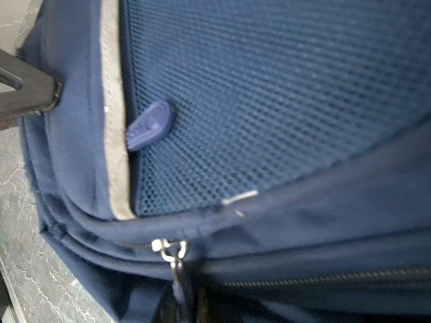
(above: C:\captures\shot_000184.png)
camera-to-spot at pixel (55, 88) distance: 106 mm
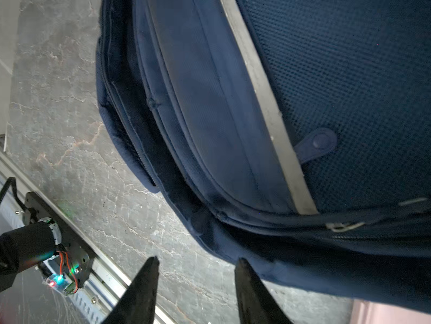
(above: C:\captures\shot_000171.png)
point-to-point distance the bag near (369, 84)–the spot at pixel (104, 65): 175 mm
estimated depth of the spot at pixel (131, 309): 59 mm
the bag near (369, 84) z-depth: 84 mm
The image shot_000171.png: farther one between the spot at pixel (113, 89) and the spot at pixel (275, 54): The spot at pixel (113, 89)
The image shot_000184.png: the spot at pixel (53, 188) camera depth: 97 mm
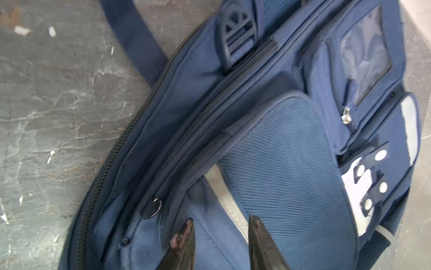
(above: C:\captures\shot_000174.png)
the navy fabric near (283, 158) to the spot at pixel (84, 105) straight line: 152 mm
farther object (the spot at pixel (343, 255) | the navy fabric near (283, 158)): The spot at pixel (343, 255)
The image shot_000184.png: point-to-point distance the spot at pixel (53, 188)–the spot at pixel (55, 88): 49 mm
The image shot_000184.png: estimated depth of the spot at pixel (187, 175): 64 mm
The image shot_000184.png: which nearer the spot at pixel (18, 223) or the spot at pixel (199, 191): The spot at pixel (199, 191)
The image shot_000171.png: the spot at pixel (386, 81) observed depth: 83 mm
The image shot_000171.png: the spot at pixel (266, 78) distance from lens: 108 mm
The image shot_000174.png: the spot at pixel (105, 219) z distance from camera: 116 mm
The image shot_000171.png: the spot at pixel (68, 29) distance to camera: 260 mm
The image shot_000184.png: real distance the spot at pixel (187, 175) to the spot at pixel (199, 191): 6 mm
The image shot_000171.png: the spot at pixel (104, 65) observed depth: 143 mm
